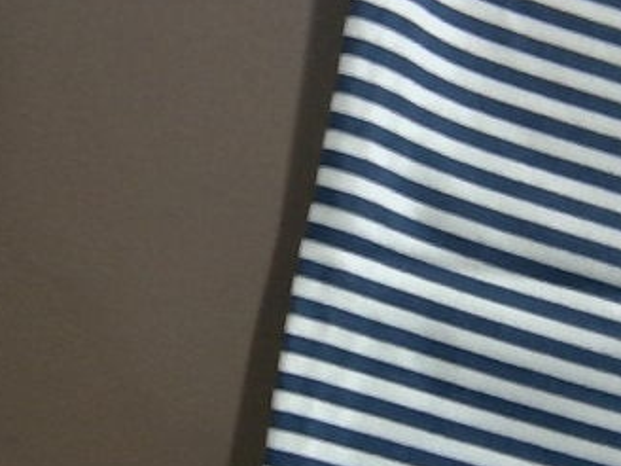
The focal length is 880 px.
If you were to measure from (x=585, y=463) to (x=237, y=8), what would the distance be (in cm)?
10.0

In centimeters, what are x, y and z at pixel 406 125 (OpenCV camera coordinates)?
(1.6, -1.8, 15.5)

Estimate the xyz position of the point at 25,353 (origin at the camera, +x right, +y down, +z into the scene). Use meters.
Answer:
(-0.049, 0.021, 0.148)

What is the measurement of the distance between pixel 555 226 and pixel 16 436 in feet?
0.331

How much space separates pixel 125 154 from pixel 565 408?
0.289 ft

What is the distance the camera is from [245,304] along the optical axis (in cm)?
15.2

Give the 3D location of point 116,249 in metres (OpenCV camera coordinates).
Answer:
(-0.034, 0.003, 0.150)

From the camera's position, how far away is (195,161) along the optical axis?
15.2 centimetres

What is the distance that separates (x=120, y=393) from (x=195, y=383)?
13 millimetres

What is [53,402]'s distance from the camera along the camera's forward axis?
0.484ft

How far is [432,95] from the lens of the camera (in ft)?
0.515

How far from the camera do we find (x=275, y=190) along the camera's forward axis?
0.154m

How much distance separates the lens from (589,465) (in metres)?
0.157

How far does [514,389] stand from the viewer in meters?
0.156

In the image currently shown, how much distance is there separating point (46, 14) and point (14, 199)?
33mm

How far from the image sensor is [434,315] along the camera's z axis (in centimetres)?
15.4

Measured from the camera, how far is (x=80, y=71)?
0.151 m

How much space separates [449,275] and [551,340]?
2.1cm
